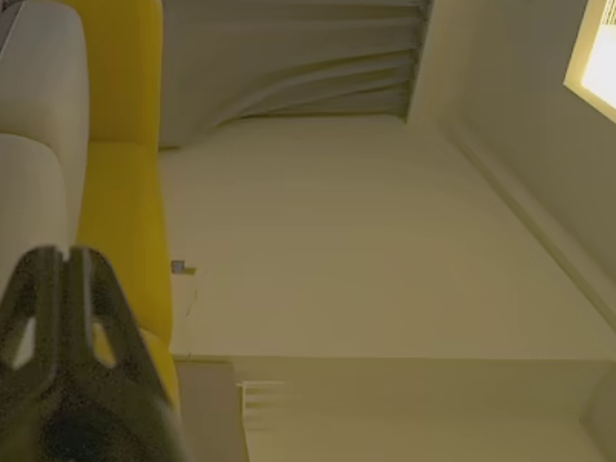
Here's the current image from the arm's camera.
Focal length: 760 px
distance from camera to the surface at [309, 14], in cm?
Somewhere near 380.4 cm.
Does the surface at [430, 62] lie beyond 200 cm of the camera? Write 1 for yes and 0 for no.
1
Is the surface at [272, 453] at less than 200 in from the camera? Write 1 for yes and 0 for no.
1
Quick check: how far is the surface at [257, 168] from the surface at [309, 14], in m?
Roughly 0.820 m.
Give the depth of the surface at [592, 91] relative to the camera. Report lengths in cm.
That's 332.0 cm.
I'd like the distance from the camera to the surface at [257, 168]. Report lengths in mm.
3679 mm.
